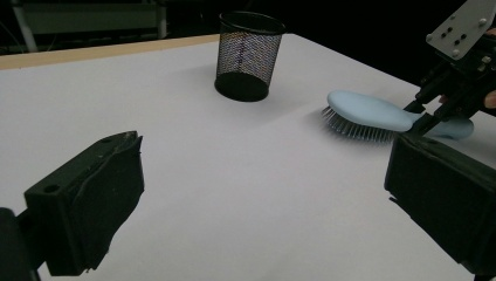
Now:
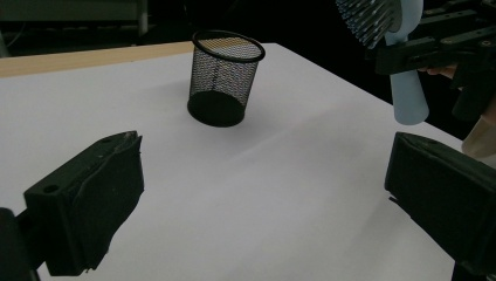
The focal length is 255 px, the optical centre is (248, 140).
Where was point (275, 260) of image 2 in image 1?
[307, 209]
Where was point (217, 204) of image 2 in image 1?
[249, 163]
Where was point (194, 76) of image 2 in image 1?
[221, 55]
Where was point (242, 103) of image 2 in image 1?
[266, 82]
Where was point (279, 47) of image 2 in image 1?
[297, 37]
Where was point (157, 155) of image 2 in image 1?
[191, 123]
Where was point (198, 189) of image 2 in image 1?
[230, 150]
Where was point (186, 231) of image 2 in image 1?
[223, 183]
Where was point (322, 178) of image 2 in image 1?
[347, 144]
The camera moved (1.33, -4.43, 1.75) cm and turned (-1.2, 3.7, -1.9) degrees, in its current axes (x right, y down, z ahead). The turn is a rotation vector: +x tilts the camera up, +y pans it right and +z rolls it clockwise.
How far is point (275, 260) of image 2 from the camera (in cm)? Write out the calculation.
Same point in image 1: (307, 209)
Lens distortion: small
Without the rotation = (307, 209) rotated by (1.2, -3.7, 1.9) degrees = (287, 204)
Parallax in y = 204 - 260 = -56 px
Pixels from centre = 204 - 140 = 64 px
Depth = (focal length * move down - pixels from centre * move ahead) / parallax = (255 * (-4.43) - 64 * 1.75) / (-56) = (-1129.65 - 112) / (-56) = -1241.65 / (-56) = 22.2 cm
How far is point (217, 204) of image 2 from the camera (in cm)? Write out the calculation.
Same point in image 1: (249, 163)
Lens distortion: small
Without the rotation = (249, 163) rotated by (1.2, -3.7, 1.9) degrees = (232, 157)
Parallax in y = 157 - 204 = -47 px
Pixels from centre = 157 - 140 = 17 px
Depth = (focal length * move down - pixels from centre * move ahead) / parallax = (255 * (-4.43) - 17 * 1.75) / (-47) = (-1129.65 - 29.75) / (-47) = -1159.4 / (-47) = 24.7 cm
